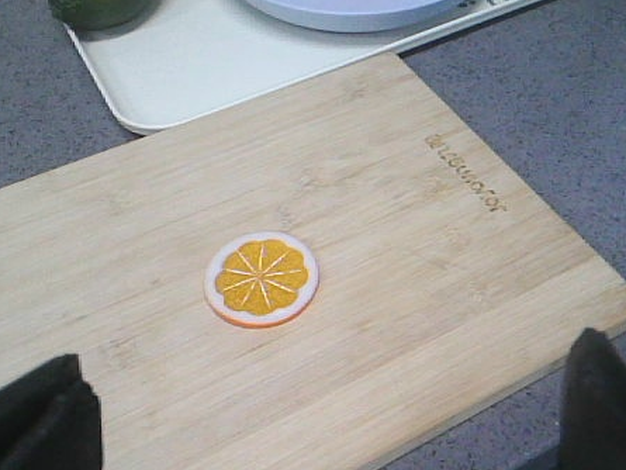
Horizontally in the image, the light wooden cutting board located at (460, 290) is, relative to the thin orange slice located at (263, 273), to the right.
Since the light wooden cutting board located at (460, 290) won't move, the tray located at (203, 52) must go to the right in the image to meet it.
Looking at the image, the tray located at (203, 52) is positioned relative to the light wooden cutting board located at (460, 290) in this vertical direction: up.
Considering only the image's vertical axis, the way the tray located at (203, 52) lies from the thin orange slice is up.
